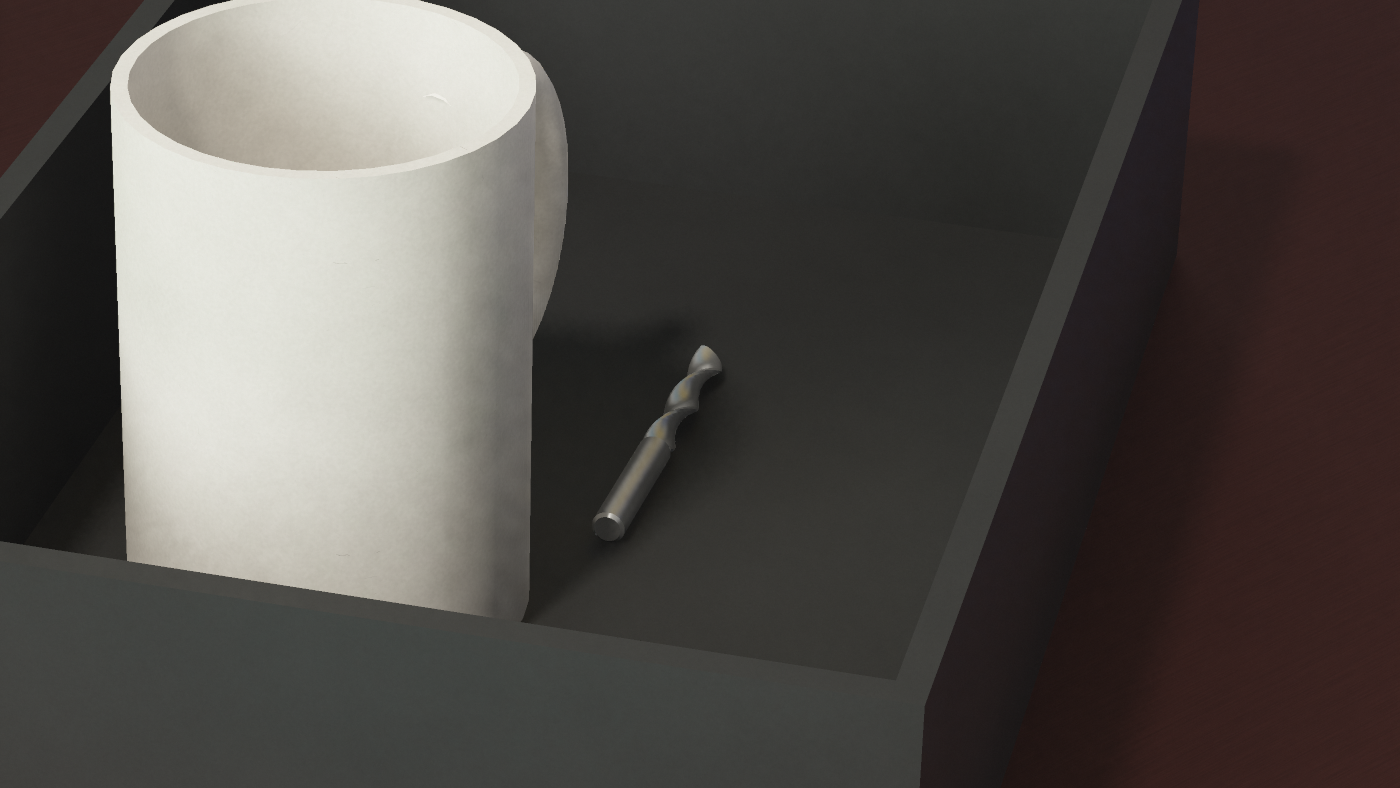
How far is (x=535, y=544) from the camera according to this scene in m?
0.925

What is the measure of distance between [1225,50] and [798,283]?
0.531ft

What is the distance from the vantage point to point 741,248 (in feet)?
3.386

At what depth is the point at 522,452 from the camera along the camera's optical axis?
2.897ft

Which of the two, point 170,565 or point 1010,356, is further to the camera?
point 1010,356

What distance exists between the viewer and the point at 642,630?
0.900 m

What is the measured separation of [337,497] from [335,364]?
0.027m

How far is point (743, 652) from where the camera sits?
0.895 meters

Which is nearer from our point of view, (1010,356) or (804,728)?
(804,728)

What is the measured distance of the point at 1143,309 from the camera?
99.0 centimetres

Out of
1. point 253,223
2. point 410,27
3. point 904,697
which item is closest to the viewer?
point 904,697

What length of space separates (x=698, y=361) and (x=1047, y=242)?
99mm

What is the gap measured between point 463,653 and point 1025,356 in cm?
13.4

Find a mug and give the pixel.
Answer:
(334, 296)

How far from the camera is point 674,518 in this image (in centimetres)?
93.5

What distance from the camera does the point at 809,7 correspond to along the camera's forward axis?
1028mm

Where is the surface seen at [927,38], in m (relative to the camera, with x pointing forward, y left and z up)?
(1.025, -0.048, 0.076)

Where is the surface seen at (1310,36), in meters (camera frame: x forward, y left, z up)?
(1.139, -0.144, 0.084)
